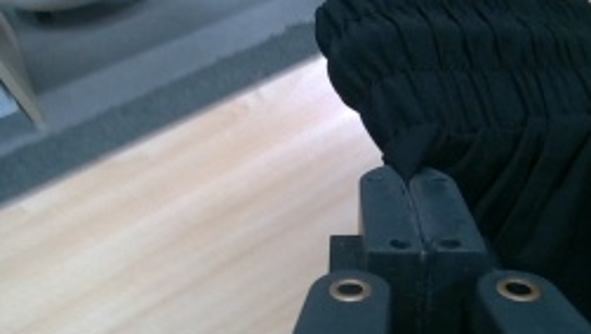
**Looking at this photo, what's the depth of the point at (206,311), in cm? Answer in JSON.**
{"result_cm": 28.4}

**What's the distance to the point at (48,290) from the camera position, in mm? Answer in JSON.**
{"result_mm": 313}

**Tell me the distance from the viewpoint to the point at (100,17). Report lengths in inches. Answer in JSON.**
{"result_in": 67.6}

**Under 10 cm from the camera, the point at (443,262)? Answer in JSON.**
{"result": true}

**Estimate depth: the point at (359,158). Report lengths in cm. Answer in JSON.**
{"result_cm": 34.2}

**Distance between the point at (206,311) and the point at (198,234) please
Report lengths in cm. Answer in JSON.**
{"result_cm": 5.5}

